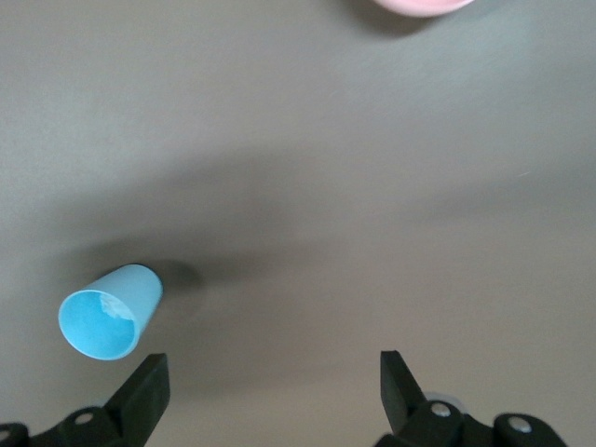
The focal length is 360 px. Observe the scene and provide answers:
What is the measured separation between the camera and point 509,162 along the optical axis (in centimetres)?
34.6

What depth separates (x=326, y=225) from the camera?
0.38 metres

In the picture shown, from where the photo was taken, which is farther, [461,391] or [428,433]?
[461,391]

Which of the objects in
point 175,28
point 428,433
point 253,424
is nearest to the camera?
point 428,433

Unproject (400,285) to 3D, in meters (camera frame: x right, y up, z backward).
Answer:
(0.110, -0.066, -0.394)

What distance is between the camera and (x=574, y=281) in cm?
38.1

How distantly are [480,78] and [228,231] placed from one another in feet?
0.93

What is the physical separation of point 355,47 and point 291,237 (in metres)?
0.19

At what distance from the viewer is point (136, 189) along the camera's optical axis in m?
0.38

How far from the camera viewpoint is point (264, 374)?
1.455 feet

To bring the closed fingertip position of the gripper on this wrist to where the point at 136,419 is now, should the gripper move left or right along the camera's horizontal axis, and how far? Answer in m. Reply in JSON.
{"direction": "left", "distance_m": 0.044}

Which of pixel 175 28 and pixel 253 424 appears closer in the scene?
pixel 175 28

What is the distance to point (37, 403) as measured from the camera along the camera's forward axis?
46.6 centimetres

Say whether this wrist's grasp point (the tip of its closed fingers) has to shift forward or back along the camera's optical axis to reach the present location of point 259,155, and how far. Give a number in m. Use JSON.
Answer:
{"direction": "forward", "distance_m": 0.194}

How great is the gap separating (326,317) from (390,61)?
0.27 meters

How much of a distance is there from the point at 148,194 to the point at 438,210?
300 mm

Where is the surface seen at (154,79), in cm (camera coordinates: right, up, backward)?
(-13.9, 13.8, -34.0)

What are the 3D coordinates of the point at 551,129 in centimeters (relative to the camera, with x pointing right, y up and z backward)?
(23.6, 8.9, -33.5)

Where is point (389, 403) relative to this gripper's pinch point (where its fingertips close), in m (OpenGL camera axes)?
(0.044, -0.007, 0.031)

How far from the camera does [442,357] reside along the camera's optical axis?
0.42 meters

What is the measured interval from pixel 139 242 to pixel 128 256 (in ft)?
0.07

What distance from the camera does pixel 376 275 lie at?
1.286 ft

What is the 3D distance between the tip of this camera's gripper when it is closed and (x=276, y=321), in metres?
0.26

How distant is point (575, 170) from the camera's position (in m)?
0.34

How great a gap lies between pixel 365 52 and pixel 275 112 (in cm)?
9.8

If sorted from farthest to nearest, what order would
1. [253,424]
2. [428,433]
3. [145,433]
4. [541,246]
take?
[253,424]
[541,246]
[145,433]
[428,433]

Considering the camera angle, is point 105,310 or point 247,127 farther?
point 105,310
